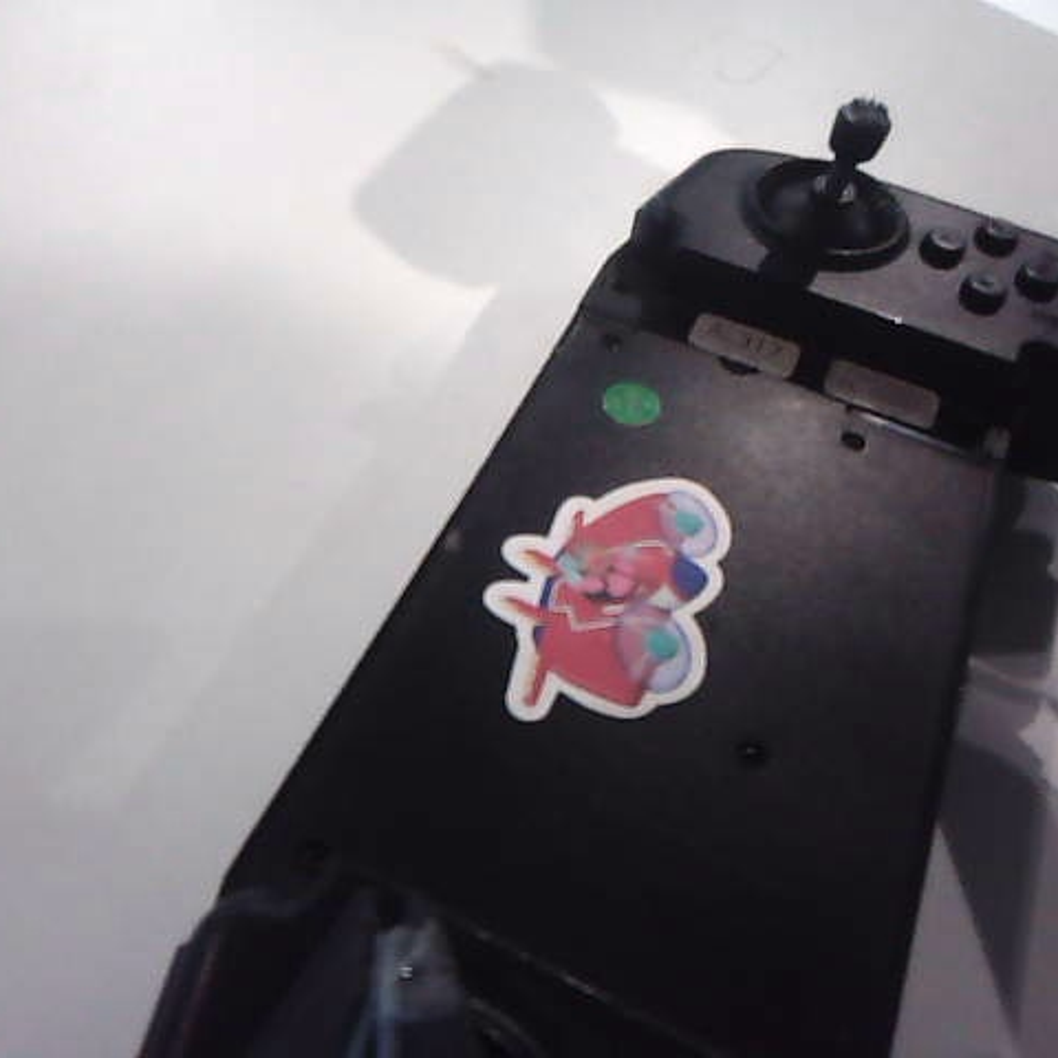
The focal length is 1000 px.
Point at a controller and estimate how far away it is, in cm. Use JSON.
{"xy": [609, 803], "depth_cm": 12.7}
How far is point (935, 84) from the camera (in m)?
0.299
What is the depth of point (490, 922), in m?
0.116
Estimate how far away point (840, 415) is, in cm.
17.5
